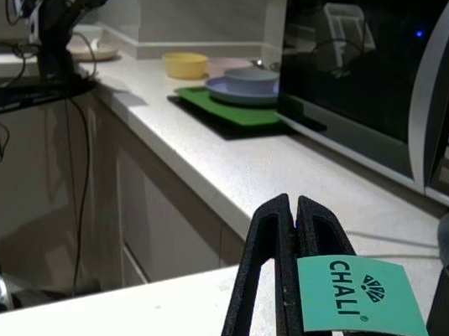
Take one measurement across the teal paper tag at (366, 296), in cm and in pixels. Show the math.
Real size ≈ 2.0 cm
Edge pixels: (299, 290), (415, 301)
Size in the image = √((415 − 299)² + (301 − 290)²) = 117 px
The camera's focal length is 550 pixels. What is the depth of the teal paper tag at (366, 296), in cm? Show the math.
Depth = focal length × real size ÷ size in the image = 550 × 2.0 ÷ 117 = 9.4 cm
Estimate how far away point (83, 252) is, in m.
1.633
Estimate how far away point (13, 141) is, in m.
1.446
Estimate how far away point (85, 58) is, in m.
1.369
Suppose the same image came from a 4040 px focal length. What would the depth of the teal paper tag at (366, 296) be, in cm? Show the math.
Depth = focal length × real size ÷ size in the image = 4040 × 2.0 ÷ 117 = 69.1 cm
